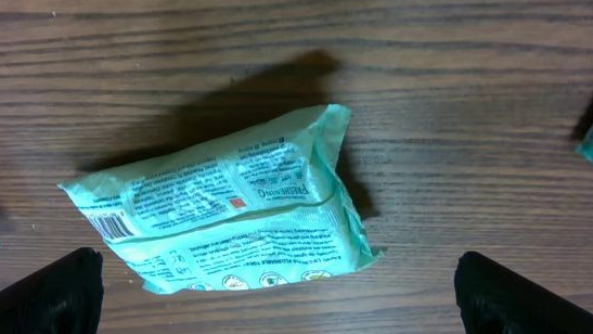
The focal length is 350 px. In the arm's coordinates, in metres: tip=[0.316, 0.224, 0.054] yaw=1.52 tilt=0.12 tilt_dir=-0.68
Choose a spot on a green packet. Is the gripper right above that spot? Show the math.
Green packet: at (223, 216)
Going straight down, the gripper lands at: (293, 195)
Gap right in the image ≈ -0.027 m
Gap up in the image ≈ -0.015 m
Image right, in the arm's axes = (cos(yaw), sin(yaw)) = (cos(1.52), sin(1.52)) = (0.051, 0.999)
Image up, in the arm's axes = (-sin(yaw), cos(yaw)) = (-0.999, 0.051)
Move = gap right · image right + gap up · image up = -0.027 · (0.051, 0.999) + (-0.015) · (-0.999, 0.051) = (0.014, -0.028) m
Target = tip + move = (0.316, 0.224) + (0.014, -0.028) = (0.330, 0.196) m
Length of the move = √(0.014² + (-0.028)²) = 0.031 m
Lined up (within 0.02 m)? 0.031 ≥ 0.02, so no
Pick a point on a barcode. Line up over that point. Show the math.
Barcode: at (108, 222)
Going straight down, the gripper lands at: (293, 195)
Gap right in the image ≈ -0.075 m
Gap up in the image ≈ -0.022 m
Image right, in the arm's axes = (cos(yaw), sin(yaw)) = (cos(1.52), sin(1.52)) = (0.051, 0.999)
Image up, in the arm's axes = (-sin(yaw), cos(yaw)) = (-0.999, 0.051)
Move = gap right · image right + gap up · image up = -0.075 · (0.051, 0.999) + (-0.022) · (-0.999, 0.051) = (0.018, -0.076) m
Target = tip + move = (0.316, 0.224) + (0.018, -0.076) = (0.334, 0.148) m
Length of the move = √(0.018² + (-0.076)²) = 0.078 m
Lined up to begin with (within 0.02 m)? 0.078 ≥ 0.02, so no
